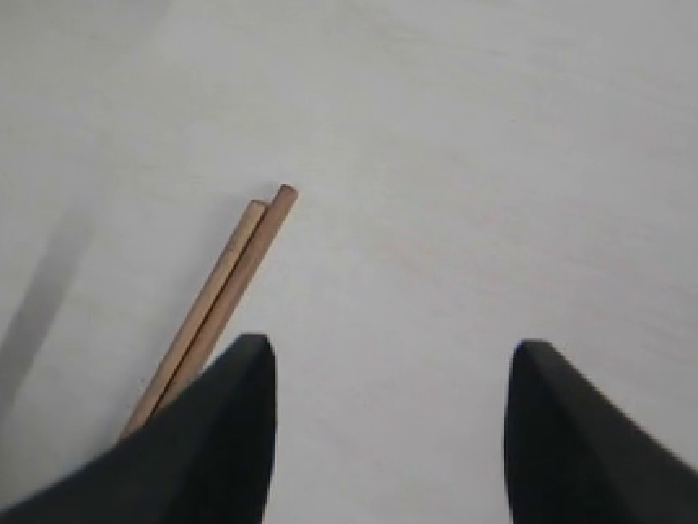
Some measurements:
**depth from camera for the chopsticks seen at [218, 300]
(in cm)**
30.7 cm

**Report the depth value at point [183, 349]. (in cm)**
30.6 cm

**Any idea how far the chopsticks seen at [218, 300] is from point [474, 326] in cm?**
9.6 cm

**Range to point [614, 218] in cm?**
29.1 cm

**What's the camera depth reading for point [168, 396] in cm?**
30.8 cm

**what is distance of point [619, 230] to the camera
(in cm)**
29.0 cm

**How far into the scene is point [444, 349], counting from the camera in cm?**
29.6 cm

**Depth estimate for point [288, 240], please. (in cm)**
30.8 cm

